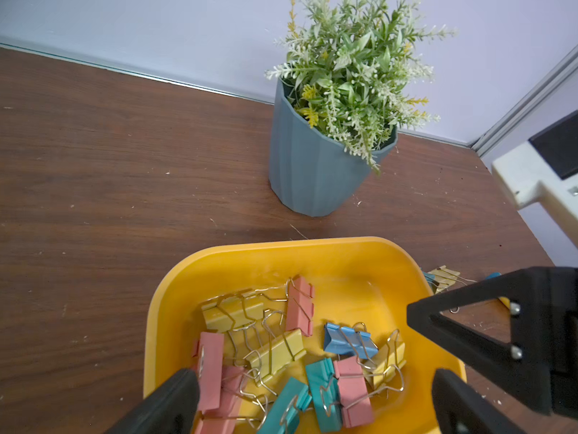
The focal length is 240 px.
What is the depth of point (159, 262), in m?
0.235
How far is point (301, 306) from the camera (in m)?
0.243
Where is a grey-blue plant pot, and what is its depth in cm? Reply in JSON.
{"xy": [316, 175], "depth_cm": 25.3}
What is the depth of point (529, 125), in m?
0.550
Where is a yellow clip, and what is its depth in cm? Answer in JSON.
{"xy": [235, 311], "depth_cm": 22.0}
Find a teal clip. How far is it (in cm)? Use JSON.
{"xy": [319, 371], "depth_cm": 22.1}
